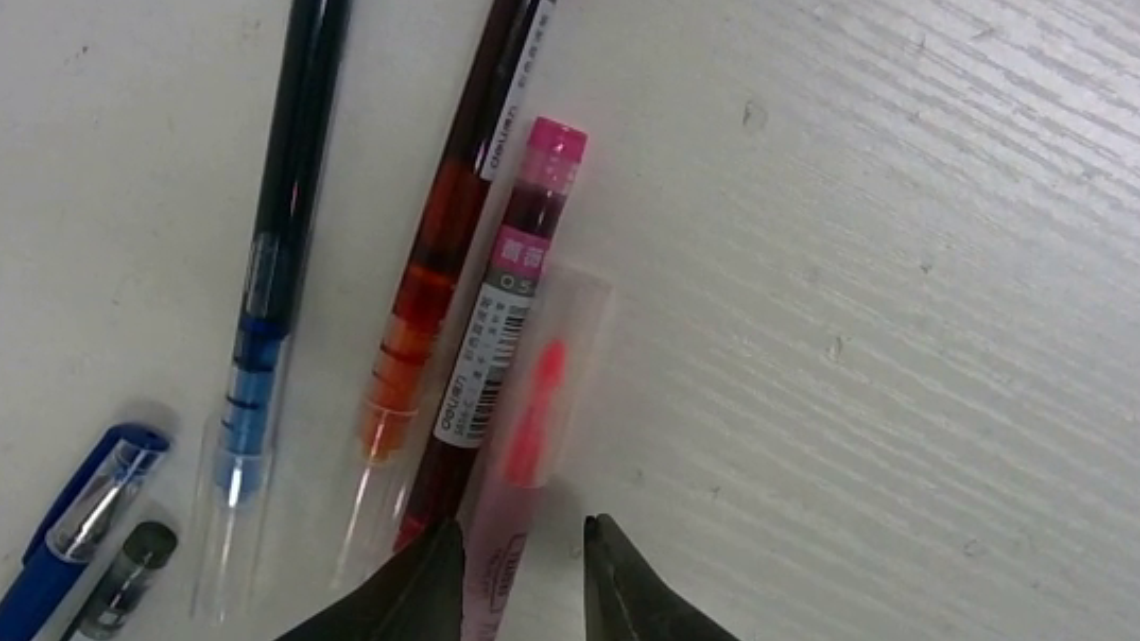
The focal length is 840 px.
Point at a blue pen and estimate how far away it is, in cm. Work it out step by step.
Position in the image: (130, 451)
Opposite edges: (35, 538), (82, 570)
Apparent size = sqrt((82 - 35)^2 + (570 - 538)^2) = 57 px
Actual size ≈ 1.2 cm
Depth = focal length * actual size / apparent size = 840 * 1.2 / 57 = 17.7 cm
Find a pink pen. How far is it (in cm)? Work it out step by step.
Position in the image: (574, 302)
Opposite edges: (470, 514), (526, 532)
Apparent size = sqrt((526 - 470)^2 + (532 - 514)^2) = 59 px
Actual size ≈ 1.1 cm
Depth = focal length * actual size / apparent size = 840 * 1.1 / 59 = 15.7 cm
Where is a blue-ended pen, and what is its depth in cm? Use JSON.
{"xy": [234, 468], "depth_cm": 16.7}
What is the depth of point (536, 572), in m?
0.166
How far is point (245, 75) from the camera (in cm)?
14.9
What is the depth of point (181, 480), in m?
0.173
